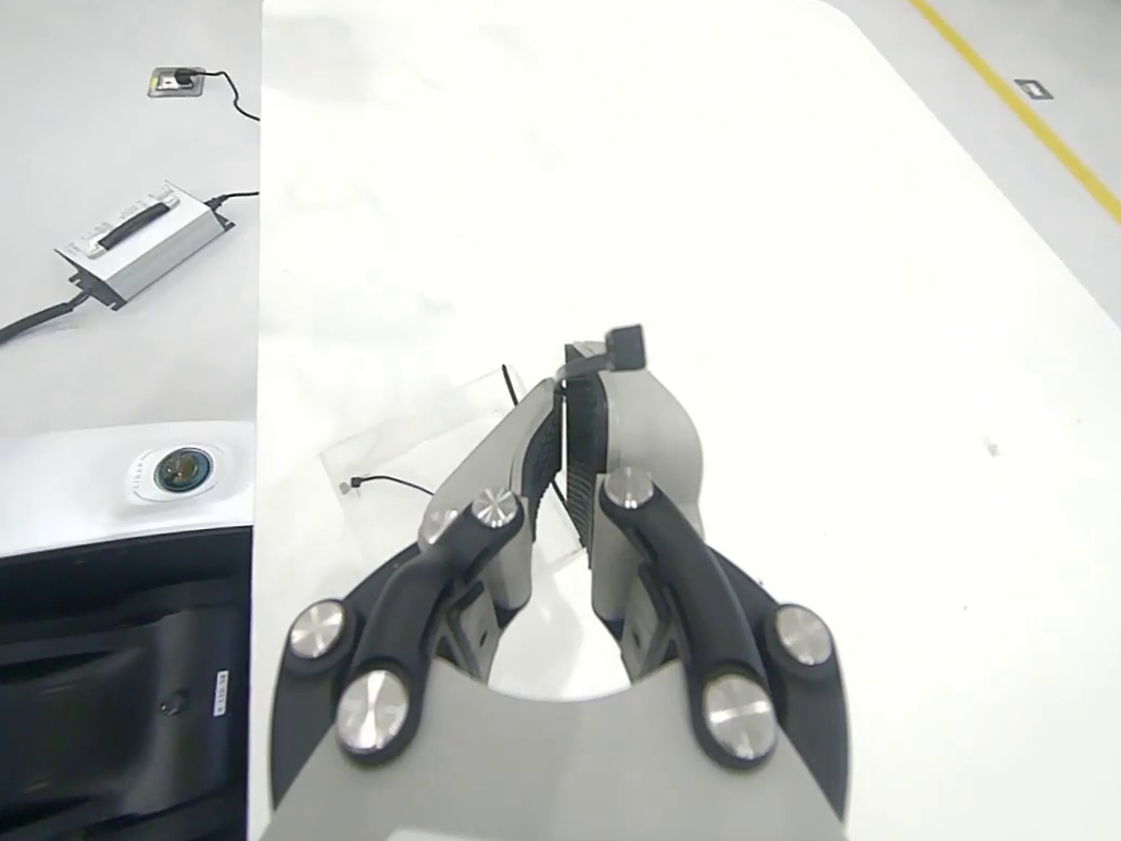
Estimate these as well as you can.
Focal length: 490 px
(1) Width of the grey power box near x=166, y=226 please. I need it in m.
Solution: 0.148
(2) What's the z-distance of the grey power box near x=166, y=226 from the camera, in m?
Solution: 0.991
